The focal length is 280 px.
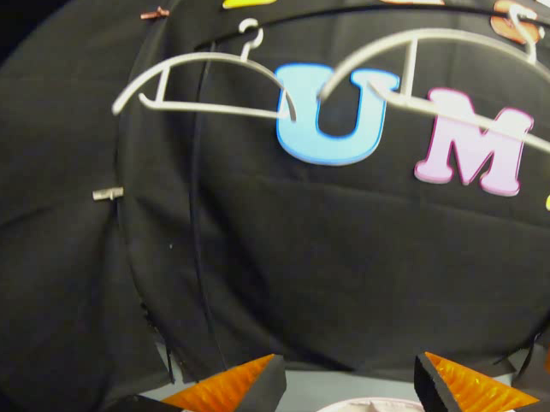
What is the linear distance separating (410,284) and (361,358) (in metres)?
0.45

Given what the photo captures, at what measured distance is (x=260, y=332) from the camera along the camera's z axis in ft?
3.12

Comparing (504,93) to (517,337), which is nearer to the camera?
(504,93)

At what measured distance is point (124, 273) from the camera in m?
0.86

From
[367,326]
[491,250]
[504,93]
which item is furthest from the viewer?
[367,326]

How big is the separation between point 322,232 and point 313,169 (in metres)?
0.20

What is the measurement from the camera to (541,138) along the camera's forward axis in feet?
1.62

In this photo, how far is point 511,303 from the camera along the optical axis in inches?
26.06

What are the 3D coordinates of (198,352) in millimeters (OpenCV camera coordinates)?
(-379, 681, 994)

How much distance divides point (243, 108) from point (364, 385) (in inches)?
49.48

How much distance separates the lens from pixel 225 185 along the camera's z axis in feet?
2.61

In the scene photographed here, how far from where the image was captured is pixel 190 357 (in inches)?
38.97

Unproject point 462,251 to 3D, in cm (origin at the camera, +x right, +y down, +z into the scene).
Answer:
(55.0, 14.8, 66.2)

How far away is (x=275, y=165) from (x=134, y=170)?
0.50 m

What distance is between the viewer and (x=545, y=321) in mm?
640

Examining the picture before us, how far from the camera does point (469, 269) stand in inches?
26.47

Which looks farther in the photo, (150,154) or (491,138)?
(150,154)

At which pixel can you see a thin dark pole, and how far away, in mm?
[193, 205], 567 mm
